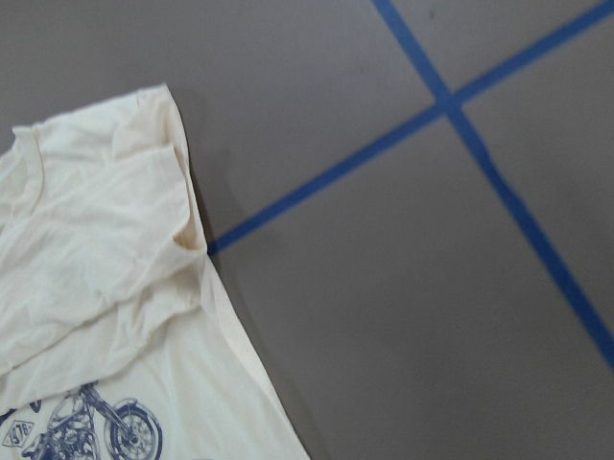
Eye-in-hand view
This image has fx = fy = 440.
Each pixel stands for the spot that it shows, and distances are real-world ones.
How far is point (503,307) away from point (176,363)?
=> 22.8 cm
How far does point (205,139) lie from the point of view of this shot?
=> 33.3 cm
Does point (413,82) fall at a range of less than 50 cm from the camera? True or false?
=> true
